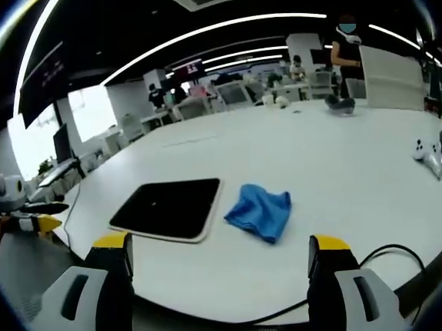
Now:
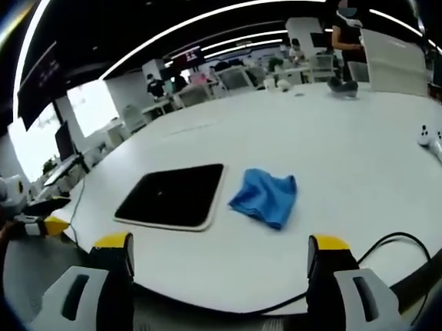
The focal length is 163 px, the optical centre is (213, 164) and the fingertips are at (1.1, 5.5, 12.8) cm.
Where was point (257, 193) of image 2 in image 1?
[252, 208]
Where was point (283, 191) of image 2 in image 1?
[278, 206]
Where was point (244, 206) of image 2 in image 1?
[239, 220]
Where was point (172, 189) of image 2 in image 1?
[168, 200]
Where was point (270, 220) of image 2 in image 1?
[265, 234]
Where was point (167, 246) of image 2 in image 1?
[163, 256]
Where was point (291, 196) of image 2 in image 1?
[286, 212]
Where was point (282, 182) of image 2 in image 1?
[277, 198]
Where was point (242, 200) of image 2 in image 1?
[238, 214]
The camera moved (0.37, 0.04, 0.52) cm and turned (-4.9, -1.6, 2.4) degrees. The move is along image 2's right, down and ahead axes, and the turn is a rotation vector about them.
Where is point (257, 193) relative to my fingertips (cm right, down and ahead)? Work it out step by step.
Match in image 1: (252, 208)
Lens distortion: small
Without the rotation = (252, 208) rotated by (4.9, 1.6, -2.4) degrees = (258, 192)
Shift in x = 258 − 257 = 1 px, too small to triangulate
Depth by eye ≈ 21.3 cm
Right of the camera ≈ 6.0 cm
Down from the camera ≈ 3.9 cm
From the fingertips = (right, down, depth) − fingertips = (6.0, 3.9, 21.3) − (1.1, 5.5, 12.8) = (4.9, -1.6, 8.5) cm
Between the fingers? no
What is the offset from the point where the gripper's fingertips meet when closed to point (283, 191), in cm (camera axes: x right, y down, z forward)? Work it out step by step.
Match in image 1: (278, 206)
Lens distortion: small
Without the rotation = (278, 206) rotated by (4.9, 1.6, -2.4) degrees = (284, 189)
Shift in y = 189 − 191 = -2 px, too small to triangulate
Depth by eye ≈ 19.9 cm
Right of the camera ≈ 9.2 cm
Down from the camera ≈ 3.6 cm
From the fingertips = (right, down, depth) − fingertips = (9.2, 3.6, 19.9) − (1.1, 5.5, 12.8) = (8.1, -1.9, 7.1) cm
Between the fingers? no
